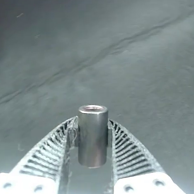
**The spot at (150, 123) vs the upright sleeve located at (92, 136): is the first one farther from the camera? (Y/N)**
Y

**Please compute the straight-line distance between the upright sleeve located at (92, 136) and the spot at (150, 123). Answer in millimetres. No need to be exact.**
approximately 164 millimetres

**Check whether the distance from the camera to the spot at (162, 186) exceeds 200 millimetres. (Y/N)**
N

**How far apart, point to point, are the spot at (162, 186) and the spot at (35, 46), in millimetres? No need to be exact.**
approximately 276 millimetres

